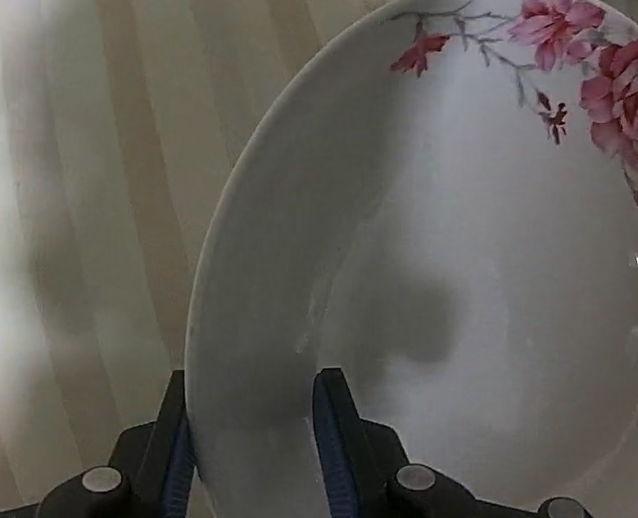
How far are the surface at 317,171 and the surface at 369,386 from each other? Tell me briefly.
The distance of the surface at 317,171 from the surface at 369,386 is about 0.076 m.
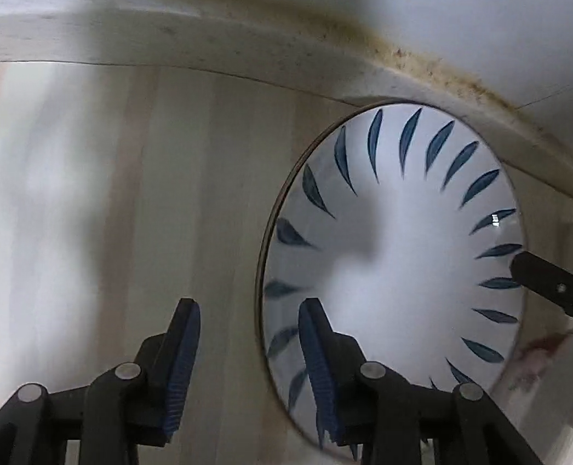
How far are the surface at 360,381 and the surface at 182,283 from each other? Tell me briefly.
The distance of the surface at 360,381 from the surface at 182,283 is about 0.108 m.
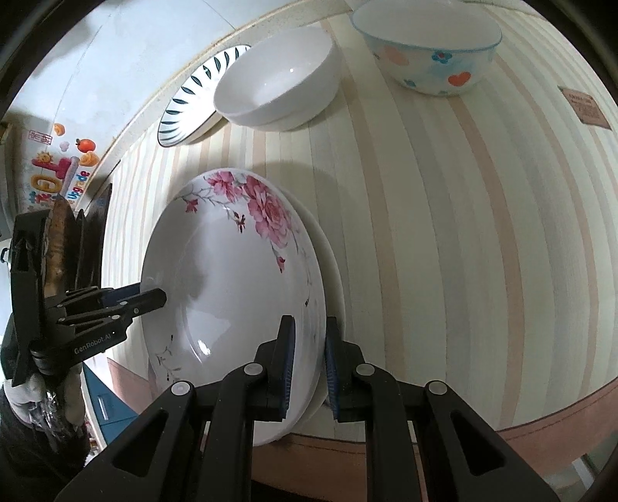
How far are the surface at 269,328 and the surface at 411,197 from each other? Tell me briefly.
The distance of the surface at 269,328 from the surface at 411,197 is about 0.141 m.
